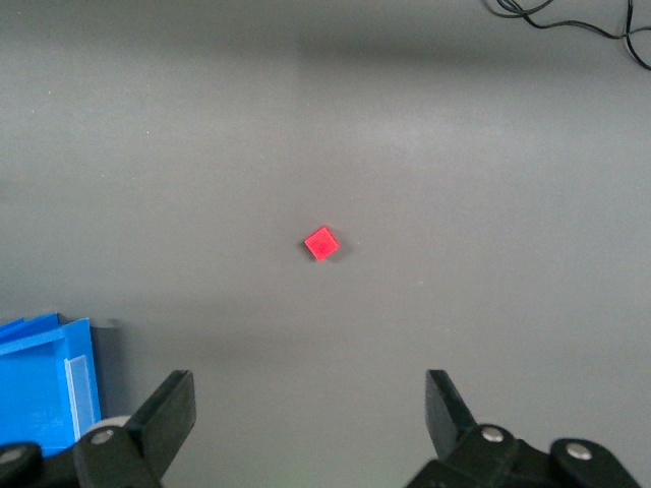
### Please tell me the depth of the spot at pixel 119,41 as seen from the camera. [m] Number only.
0.550

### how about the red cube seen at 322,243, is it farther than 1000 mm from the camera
no

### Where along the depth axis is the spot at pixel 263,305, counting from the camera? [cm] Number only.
60.0

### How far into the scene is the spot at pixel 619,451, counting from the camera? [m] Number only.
0.630

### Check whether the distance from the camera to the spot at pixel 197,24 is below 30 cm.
no

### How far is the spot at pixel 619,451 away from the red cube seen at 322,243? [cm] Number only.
58.8

